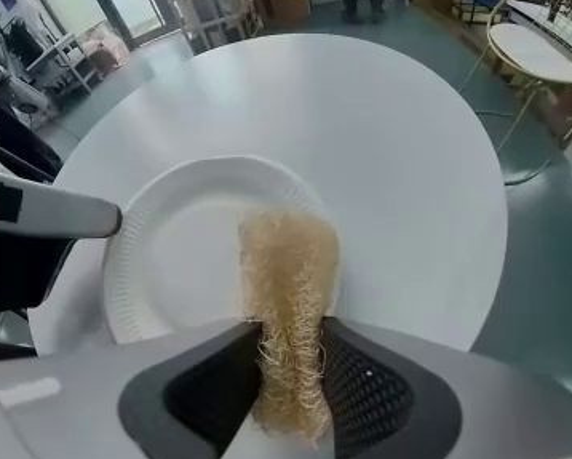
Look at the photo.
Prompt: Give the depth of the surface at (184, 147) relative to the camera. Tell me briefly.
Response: The depth is 0.237 metres.

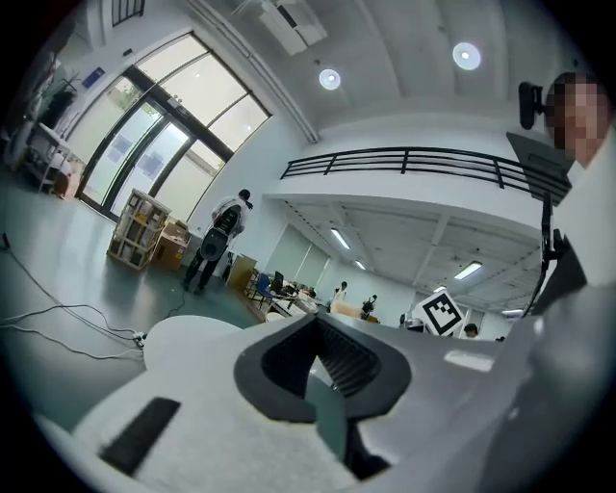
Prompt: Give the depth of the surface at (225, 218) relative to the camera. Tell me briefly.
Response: The depth is 1.955 metres.

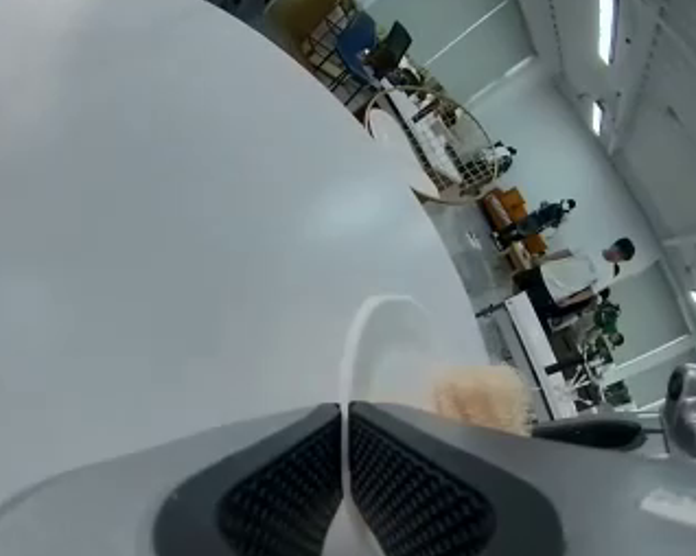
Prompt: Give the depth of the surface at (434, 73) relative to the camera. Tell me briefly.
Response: The depth is 4.970 metres.

